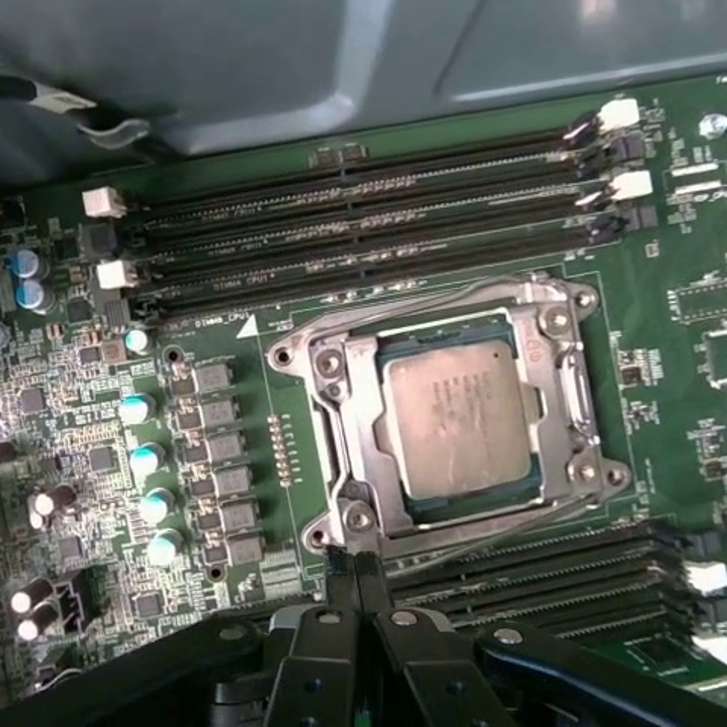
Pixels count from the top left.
Horizontal position check: is the cpu right or left of the green board @ (68, 456) in the image?
right
If the gripper fingers can only open to 80 millimeters, is the cpu too wide to fit between them?
no
